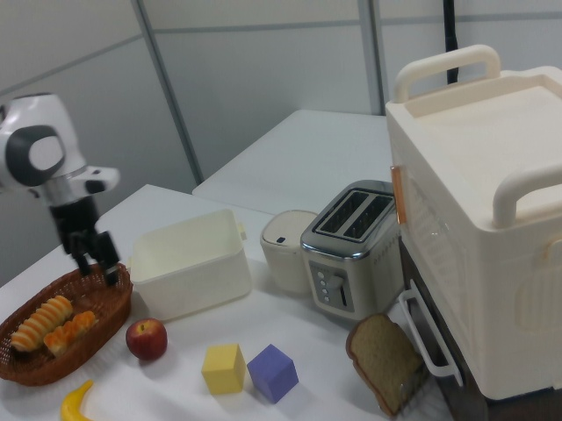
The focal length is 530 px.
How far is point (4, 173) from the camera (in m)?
0.78
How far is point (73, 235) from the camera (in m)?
0.96
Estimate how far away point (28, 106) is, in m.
0.83
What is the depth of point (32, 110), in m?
0.83
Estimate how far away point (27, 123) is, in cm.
81.0
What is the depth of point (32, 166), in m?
0.79
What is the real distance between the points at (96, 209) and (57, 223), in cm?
6.8
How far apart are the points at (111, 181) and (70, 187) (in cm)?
6.5
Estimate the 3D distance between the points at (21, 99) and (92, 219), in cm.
22.8
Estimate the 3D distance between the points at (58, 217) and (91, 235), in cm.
6.2
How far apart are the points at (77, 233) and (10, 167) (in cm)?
21.0
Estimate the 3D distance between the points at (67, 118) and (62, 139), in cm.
4.1
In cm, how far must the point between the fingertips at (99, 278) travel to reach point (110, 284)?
5.1
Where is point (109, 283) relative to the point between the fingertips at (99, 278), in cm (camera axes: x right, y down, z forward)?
3.1, 0.4, -4.0
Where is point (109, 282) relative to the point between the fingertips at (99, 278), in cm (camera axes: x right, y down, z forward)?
3.1, 0.3, -4.0
